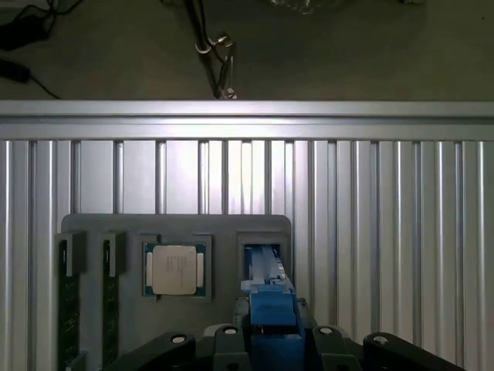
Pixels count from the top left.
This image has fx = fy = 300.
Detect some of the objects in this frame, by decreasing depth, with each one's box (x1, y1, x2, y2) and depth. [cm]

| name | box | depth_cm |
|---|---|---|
| black power adapter | [0, 15, 49, 51] | 110.5 |
| gray plastic tray | [62, 214, 293, 370] | 26.9 |
| green RAM module | [102, 240, 119, 367] | 25.7 |
| green RAM module | [57, 240, 80, 371] | 25.4 |

